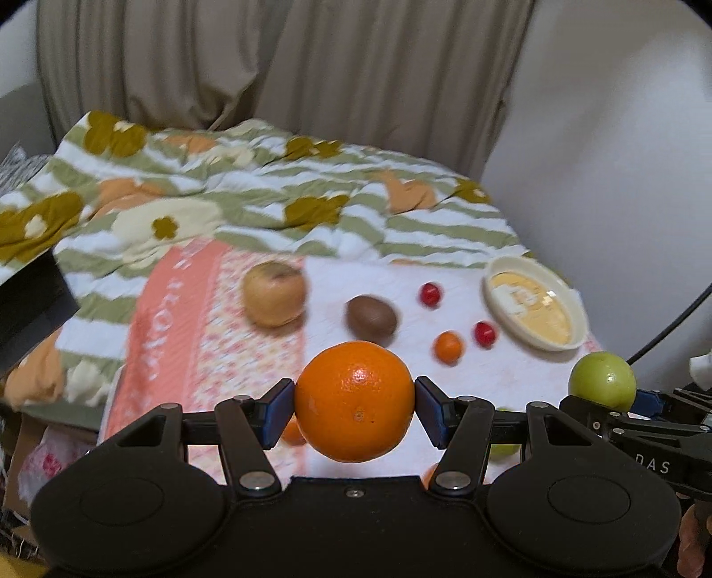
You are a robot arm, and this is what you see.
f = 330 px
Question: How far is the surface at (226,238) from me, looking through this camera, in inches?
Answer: Maybe 27.9 inches.

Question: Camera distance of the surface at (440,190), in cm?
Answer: Looks like 110.1 centimetres.

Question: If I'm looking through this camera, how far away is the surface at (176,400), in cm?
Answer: Roughly 27.4 centimetres from the viewpoint.

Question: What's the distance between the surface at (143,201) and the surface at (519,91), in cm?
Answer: roughly 147.8 centimetres

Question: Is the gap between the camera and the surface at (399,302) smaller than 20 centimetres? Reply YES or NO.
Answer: NO

